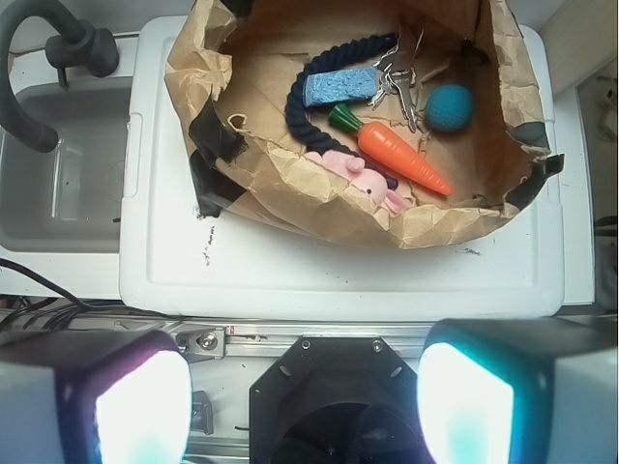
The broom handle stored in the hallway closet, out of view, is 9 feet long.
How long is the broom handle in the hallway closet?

The broom handle is 9 feet long.

Between the crumpled brown paper basin seen at (290, 185) and the blue sponge seen at (339, 87), what's closest to the camera? Answer in a sentence.

When the crumpled brown paper basin seen at (290, 185) and the blue sponge seen at (339, 87) are compared by distance to the camera, the closer is the crumpled brown paper basin.

How far does the orange carrot seen at (402, 160) sit from the blue sponge seen at (339, 87)? Answer in a sentence.

The blue sponge seen at (339, 87) and the orange carrot seen at (402, 160) are 8.4 centimetres apart.

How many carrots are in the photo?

Just one

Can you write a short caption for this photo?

A robot's gripper hovers near an open paper bag holding a few toys and household items.

The teal ball seen at (450, 107) width? Answer in a sentence.

Measured across, the teal ball seen at (450, 107) comes to 4.1 centimetres.

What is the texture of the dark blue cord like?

It has a twisted, rope-like texture.

need distance the crumpled brown paper basin seen at (290, 185) to the teal ball seen at (450, 107)
Answer in a sentence.

The crumpled brown paper basin seen at (290, 185) and the teal ball seen at (450, 107) sit about 18.1 centimetres from each other.

